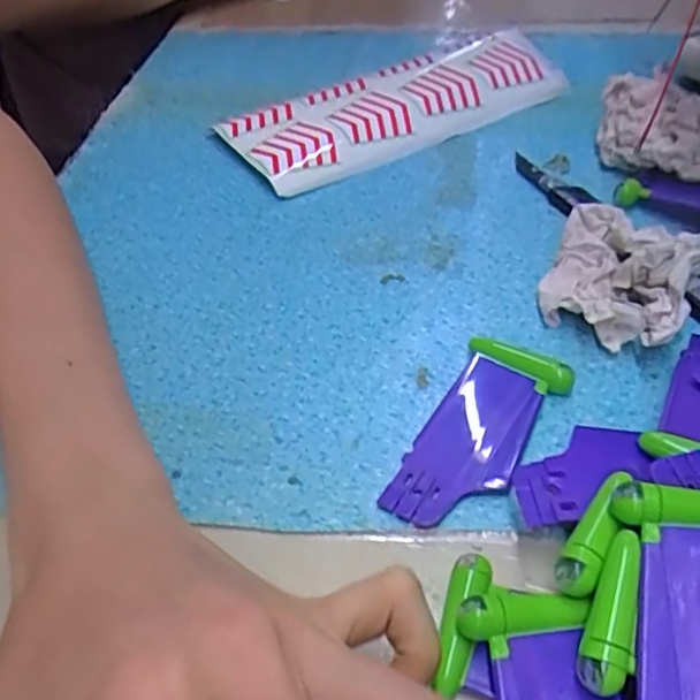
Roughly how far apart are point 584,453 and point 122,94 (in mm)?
390

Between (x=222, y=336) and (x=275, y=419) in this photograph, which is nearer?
(x=275, y=419)

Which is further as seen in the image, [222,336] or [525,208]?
[525,208]

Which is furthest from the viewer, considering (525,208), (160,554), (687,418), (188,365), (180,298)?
(525,208)

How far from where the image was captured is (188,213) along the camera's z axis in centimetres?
37.4

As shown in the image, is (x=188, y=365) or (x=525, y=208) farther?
(x=525, y=208)

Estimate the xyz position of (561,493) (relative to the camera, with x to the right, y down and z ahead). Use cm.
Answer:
(6.9, 4.7, 22.5)

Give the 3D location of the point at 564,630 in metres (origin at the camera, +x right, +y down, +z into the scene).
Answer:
(0.062, 0.081, 0.200)

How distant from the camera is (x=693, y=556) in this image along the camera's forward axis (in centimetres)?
19.3

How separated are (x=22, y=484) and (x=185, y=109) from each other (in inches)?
12.21

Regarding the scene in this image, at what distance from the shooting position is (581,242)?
0.997ft

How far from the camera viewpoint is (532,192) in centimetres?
37.5

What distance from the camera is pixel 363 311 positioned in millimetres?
316

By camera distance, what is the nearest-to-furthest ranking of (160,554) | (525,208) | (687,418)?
1. (160,554)
2. (687,418)
3. (525,208)

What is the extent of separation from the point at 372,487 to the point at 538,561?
6.2 centimetres

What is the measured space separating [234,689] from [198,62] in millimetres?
456

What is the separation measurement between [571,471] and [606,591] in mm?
43

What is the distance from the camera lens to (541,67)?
0.433 meters

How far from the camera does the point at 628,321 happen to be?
28.5 centimetres

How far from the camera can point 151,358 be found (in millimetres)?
302

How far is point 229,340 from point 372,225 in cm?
10.3

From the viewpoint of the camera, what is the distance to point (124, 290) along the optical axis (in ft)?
1.081

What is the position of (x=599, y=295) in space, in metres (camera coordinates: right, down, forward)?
(0.106, -0.023, 0.293)
